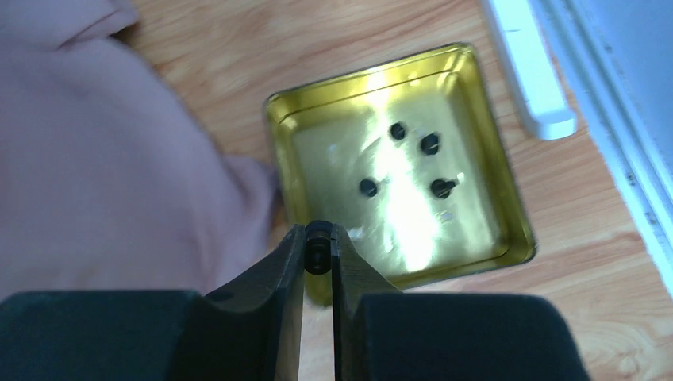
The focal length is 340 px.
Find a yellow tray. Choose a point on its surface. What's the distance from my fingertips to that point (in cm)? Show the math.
Where the fingertips would meet: at (319, 233), depth ≈ 14.9 cm
Yellow tray: at (290, 115), depth ≈ 31.9 cm
Forward = object depth - fingertip depth = 31.9 - 14.9 = 17.0 cm
Right of the fingertips ≈ -3.5 cm
Down from the fingertips ≈ -8.8 cm
Distance = √(forward² + right² + down²) = √(17.0² + (-3.5)² + (-8.8)²) = 19.5 cm
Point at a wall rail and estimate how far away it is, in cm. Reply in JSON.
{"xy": [607, 115], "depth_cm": 30.5}
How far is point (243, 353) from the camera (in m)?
0.05
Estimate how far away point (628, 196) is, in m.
0.28
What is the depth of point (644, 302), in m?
0.27
